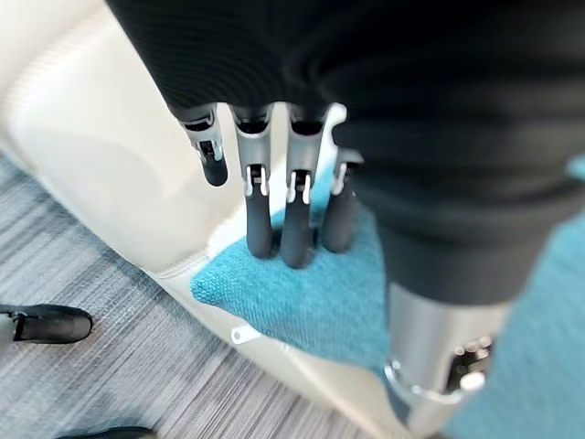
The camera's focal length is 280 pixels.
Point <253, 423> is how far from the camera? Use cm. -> Approx. 70.1 cm.
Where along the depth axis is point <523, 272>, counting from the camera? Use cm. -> Approx. 6.3 cm.
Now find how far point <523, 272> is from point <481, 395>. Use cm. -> Approx. 11.8 cm.
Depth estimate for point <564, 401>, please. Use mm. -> Approx. 131 mm.
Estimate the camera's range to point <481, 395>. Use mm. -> Approx. 145 mm.
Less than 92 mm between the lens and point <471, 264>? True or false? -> True.
